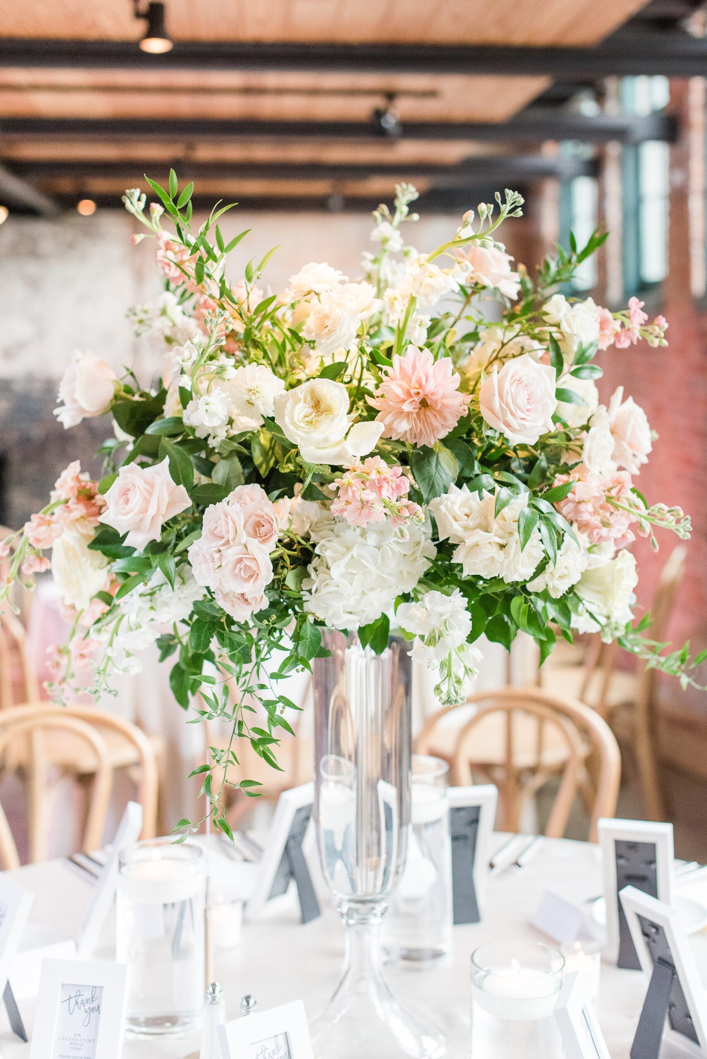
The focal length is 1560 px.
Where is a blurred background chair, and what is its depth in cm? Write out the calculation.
Position in the image: (626, 687)
Opposite edges: (647, 817), (679, 545)
Apparent size = √((679 − 647)² + (817 − 545)²) = 274 px
True size ≈ 66.6 cm
Distance = focal length × true size / apparent size = 1560 × 66.6 / 274 = 379.2 cm
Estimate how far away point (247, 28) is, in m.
3.544
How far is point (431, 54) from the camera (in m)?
3.653
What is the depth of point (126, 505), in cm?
156.9
